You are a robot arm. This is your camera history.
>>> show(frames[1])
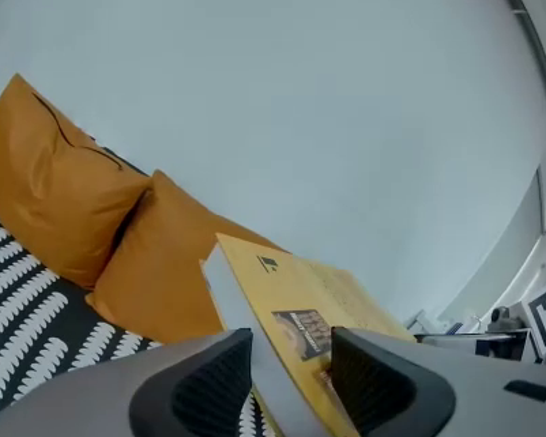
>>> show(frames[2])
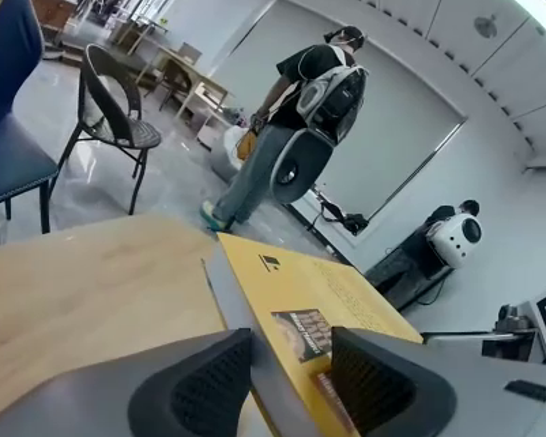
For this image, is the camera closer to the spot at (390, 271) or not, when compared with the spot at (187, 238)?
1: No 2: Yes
1: No
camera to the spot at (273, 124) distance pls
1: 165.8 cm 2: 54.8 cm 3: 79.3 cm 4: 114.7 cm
4: 114.7 cm
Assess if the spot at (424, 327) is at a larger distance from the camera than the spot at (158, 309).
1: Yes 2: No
1: Yes
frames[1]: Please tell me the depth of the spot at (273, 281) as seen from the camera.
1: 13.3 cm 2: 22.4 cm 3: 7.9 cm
1: 13.3 cm
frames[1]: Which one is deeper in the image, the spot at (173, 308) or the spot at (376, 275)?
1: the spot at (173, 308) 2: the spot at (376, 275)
2: the spot at (376, 275)
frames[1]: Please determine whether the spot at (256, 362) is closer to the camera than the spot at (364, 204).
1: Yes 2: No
1: Yes
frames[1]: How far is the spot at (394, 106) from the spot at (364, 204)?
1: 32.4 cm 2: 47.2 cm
1: 32.4 cm
